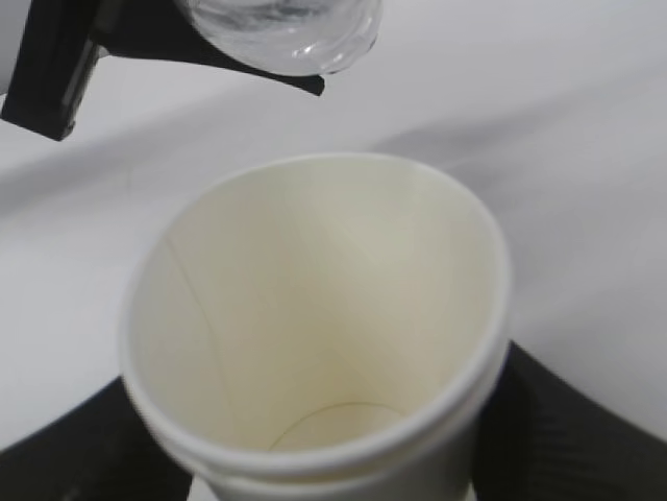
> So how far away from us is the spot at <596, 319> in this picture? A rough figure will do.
8 inches
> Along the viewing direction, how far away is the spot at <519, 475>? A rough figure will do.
3 inches
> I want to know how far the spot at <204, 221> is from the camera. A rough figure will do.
4 inches
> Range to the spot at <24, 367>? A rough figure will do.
10 inches
